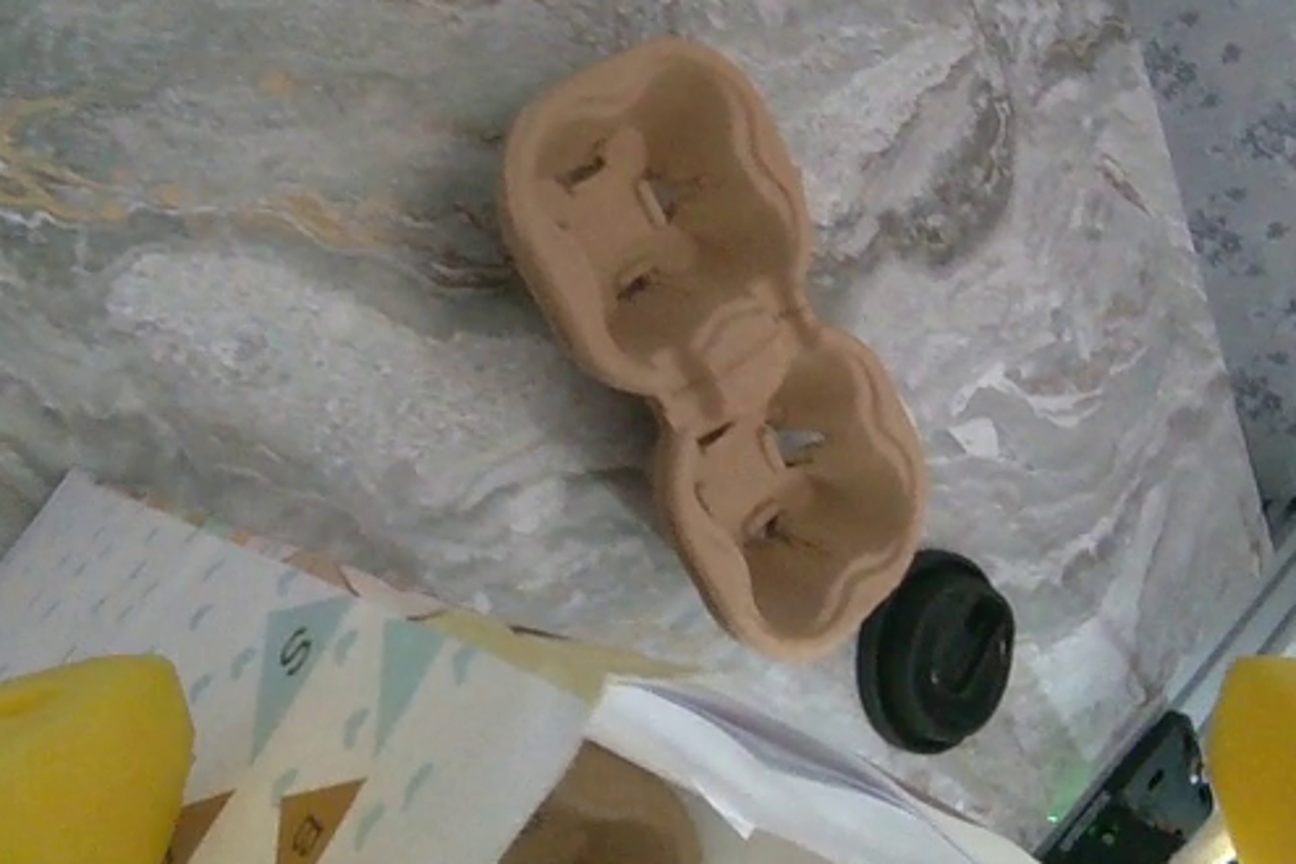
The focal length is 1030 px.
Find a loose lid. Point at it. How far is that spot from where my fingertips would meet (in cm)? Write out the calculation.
Where the fingertips would meet: pixel (697, 715), depth ≈ 9.3 cm
Loose lid: pixel (933, 655), depth ≈ 44.2 cm
Forward = object depth − fingertip depth = 44.2 − 9.3 = 34.9 cm
Right of the fingertips ≈ 10.7 cm
Down from the fingertips ≈ 10.6 cm
Straight-line distance = √(forward² + right² + down²) = √(34.9² + 10.7² + 10.6²) = 38.0 cm
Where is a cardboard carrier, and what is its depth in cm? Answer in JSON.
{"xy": [710, 367], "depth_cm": 33.8}
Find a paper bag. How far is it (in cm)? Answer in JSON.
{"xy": [360, 750], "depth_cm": 11.9}
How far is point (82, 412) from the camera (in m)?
0.280
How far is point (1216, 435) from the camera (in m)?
0.619
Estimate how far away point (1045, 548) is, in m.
0.520
